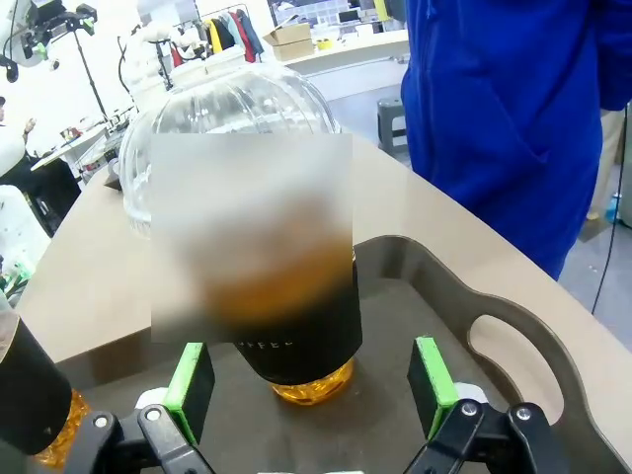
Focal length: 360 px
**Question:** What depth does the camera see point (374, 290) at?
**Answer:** 0.27 m

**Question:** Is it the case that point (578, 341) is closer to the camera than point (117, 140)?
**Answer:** yes

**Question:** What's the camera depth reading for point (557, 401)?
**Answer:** 0.16 m

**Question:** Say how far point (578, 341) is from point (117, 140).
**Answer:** 2.59 m

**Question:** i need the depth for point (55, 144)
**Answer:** 2.10 m

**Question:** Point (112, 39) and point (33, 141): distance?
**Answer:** 0.99 m

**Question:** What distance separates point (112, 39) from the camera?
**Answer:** 2.10 m

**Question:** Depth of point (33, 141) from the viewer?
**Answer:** 2.04 m

